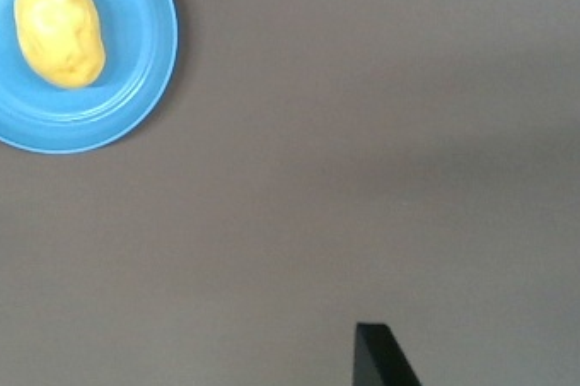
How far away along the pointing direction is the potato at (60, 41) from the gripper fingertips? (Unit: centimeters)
34.3 cm.

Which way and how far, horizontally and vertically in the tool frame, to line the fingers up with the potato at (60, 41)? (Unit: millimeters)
Left 99 mm, up 62 mm.

